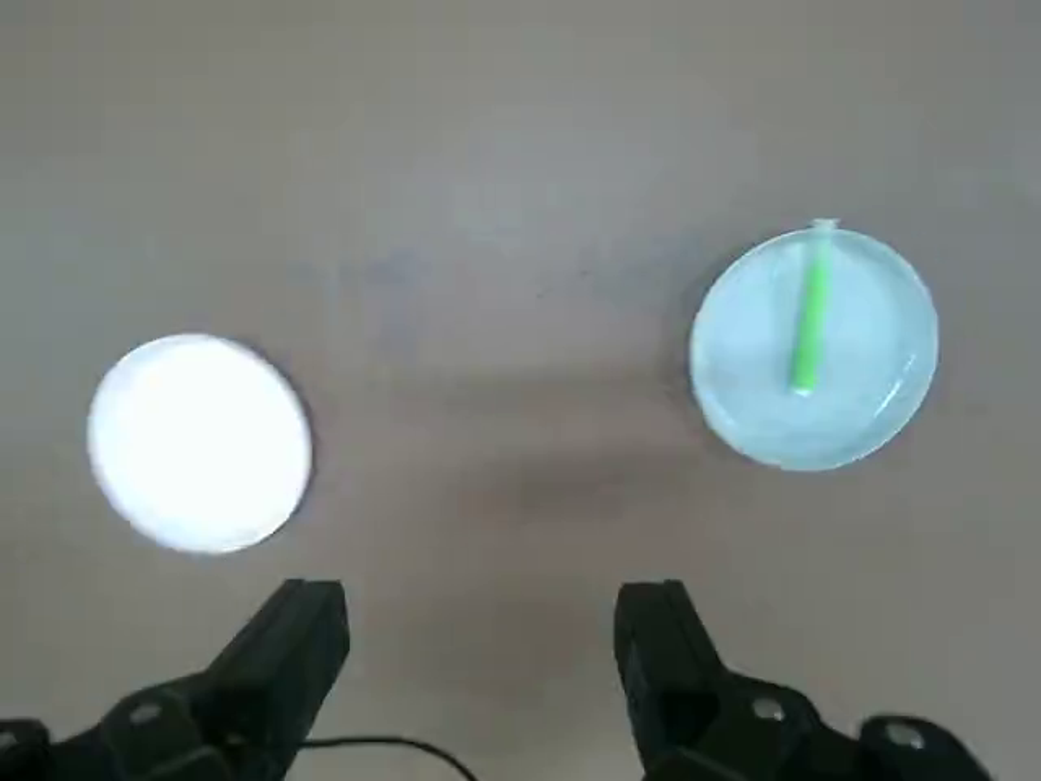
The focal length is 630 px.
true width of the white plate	19.7 cm
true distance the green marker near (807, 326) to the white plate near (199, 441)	50.0 cm
